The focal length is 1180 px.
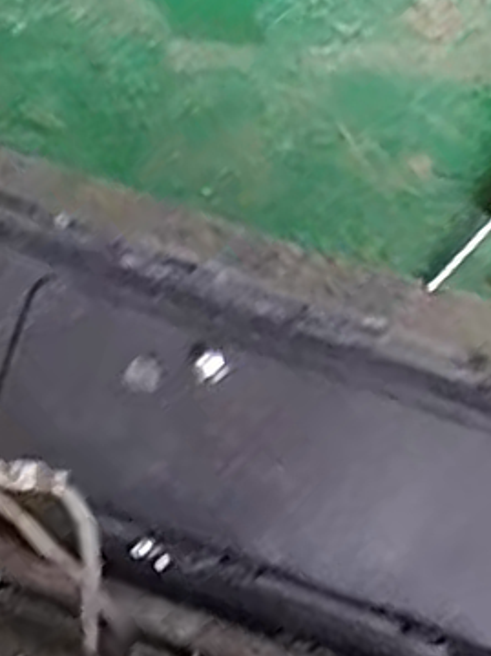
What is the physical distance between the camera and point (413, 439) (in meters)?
0.704

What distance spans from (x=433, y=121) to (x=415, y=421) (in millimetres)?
393

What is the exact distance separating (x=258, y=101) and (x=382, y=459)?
0.425m

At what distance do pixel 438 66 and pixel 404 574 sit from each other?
531 millimetres

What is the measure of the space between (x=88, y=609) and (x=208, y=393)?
0.148 m

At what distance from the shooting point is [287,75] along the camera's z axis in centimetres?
104.1

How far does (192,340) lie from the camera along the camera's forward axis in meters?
0.715

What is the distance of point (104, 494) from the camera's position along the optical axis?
705 mm

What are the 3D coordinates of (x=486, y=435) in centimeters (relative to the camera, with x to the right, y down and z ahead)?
(14.1, 6.3, 69.9)

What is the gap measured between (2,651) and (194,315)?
231mm

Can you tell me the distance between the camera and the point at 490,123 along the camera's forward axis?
1015mm

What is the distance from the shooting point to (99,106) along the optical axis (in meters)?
1.008

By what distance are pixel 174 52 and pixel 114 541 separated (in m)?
0.510

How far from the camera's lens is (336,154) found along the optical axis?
3.253 feet

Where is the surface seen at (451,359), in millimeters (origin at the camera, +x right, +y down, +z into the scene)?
(113, 17, 654)

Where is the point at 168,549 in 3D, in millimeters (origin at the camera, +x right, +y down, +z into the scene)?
(-46, 131, 698)

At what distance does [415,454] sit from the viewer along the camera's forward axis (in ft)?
2.307

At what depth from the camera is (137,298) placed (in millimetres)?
715
